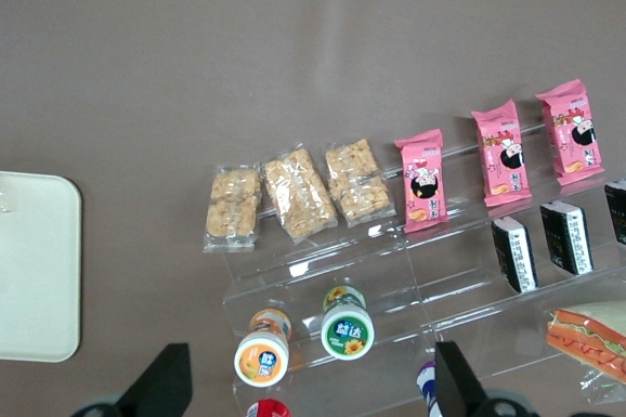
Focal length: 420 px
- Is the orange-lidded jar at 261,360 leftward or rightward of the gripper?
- Left.
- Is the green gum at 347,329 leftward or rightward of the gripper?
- Right.
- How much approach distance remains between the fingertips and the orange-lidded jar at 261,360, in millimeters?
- Approximately 257 mm.
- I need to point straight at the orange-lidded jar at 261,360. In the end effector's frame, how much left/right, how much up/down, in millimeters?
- Left by 75 mm / down by 142 mm.
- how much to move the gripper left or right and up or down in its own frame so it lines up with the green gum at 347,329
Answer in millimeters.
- Right by 13 mm / down by 112 mm.
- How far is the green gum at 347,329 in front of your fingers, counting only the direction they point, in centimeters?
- Approximately 26.4 cm.
